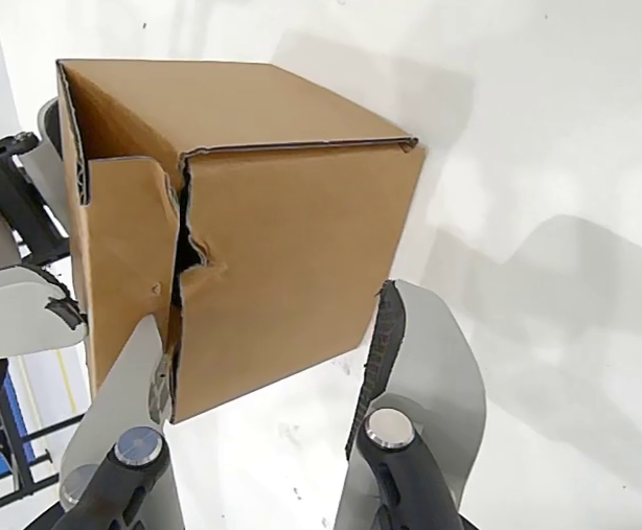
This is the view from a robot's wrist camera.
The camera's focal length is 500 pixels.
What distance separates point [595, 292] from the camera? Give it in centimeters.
roughly 12.8 cm

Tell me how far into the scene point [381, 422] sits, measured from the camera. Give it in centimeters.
roughly 8.2 cm

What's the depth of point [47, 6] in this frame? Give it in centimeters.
roughly 34.2 cm

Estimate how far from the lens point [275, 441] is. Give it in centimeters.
roughly 25.9 cm

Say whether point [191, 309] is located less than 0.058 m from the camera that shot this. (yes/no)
no

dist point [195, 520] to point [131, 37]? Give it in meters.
roughly 0.338 m

